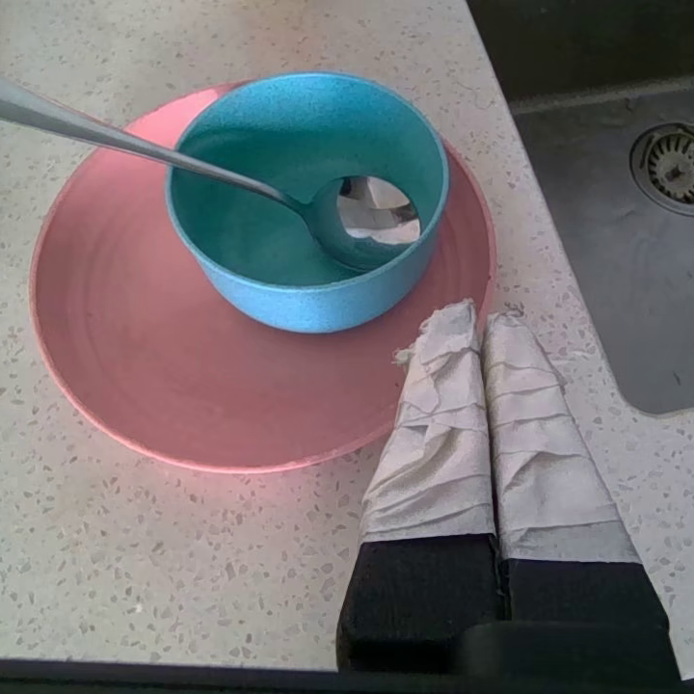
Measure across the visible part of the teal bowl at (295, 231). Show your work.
Actual size ≈ 12.0 cm
Edge pixels: (272, 326), (335, 74)
Size in the image = √((335 - 272)² + (326 - 74)²) = 260 px
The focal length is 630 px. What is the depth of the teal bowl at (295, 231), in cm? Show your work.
Depth = focal length · actual size / size in the image = 630 · 12.0 / 260 = 29.1 cm
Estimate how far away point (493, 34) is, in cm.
57.7
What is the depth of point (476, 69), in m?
0.369
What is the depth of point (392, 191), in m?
0.281
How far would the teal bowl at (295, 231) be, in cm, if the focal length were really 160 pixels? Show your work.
Depth = focal length · actual size / size in the image = 160 · 12.0 / 260 = 7.4 cm
